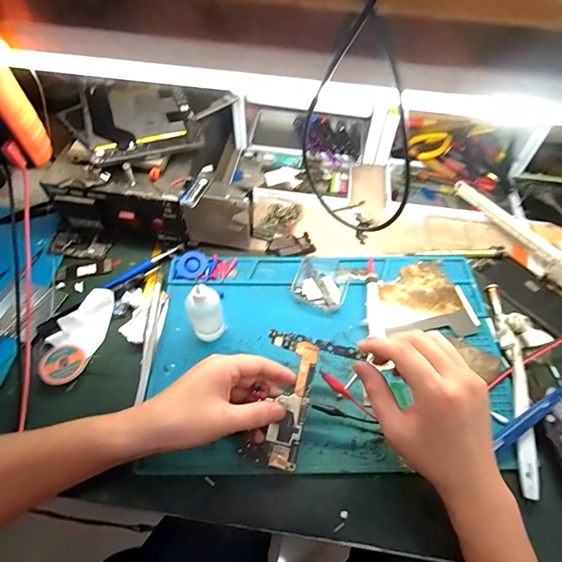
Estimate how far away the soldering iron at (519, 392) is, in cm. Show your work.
Edges: (497, 287), (534, 500)
Actual size across the view ~ 22.6 cm
Size in the image = sqrt((534 - 497)**2 + (500 - 287)**2) = 216 px
Focal length ~ 380 px
Depth = focal length * actual size / size in the image = 380 * 22.6 / 216 = 39.8 cm
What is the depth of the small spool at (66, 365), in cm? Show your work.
Edges: (38, 364), (87, 364)
Actual size across the view ~ 5.1 cm
Size in the image = 87 - 38 = 49 px
Depth = focal length * actual size / size in the image = 380 * 5.1 / 49 = 39.6 cm
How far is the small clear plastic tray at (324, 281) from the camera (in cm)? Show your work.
Edges: (296, 273), (346, 293)
Actual size across the view ~ 6.6 cm
Size in the image = sqrt((346 - 296)**2 + (293 - 273)**2) = 54 px
Depth = focal length * actual size / size in the image = 380 * 6.6 / 54 = 46.4 cm
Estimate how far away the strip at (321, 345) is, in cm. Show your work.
Edges: (269, 338), (364, 354)
Actual size across the view ~ 9.7 cm
Size in the image = sqrt((364 - 269)**2 + (354 - 338)**2) = 96 px
Depth = focal length * actual size / size in the image = 380 * 9.7 / 96 = 38.4 cm
